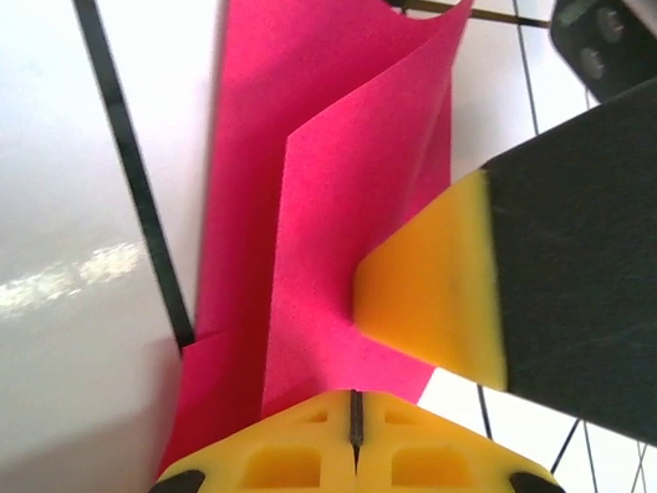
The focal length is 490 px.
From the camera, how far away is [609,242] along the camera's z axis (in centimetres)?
7.0

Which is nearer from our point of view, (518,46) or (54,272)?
(54,272)

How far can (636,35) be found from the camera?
0.12m

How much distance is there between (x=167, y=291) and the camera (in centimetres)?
9.0

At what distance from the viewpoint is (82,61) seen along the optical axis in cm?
8.1

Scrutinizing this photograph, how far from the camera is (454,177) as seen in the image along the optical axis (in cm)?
16.8

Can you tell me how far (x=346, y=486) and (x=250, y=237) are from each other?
5.5 cm

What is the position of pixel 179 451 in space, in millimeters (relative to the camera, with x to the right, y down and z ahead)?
(-26, 37, 89)

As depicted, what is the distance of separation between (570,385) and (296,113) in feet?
0.26

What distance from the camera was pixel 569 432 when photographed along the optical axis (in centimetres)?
23.8

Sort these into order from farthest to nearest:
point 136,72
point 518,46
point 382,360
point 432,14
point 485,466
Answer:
1. point 518,46
2. point 432,14
3. point 382,360
4. point 136,72
5. point 485,466

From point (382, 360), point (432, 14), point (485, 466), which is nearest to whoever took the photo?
point (485, 466)

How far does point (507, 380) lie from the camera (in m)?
0.08

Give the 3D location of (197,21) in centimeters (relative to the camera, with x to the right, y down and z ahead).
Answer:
(-2.6, -4.4, 9.7)

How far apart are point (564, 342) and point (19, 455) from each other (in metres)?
0.08

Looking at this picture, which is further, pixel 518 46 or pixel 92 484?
pixel 518 46

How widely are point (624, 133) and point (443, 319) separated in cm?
4.1

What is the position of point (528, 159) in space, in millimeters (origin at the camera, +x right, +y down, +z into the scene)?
(33, -14, 79)

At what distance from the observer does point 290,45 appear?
0.11 meters

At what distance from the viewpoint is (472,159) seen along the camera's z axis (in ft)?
0.59

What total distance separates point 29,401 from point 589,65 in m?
0.16

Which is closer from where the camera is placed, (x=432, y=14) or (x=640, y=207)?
(x=640, y=207)
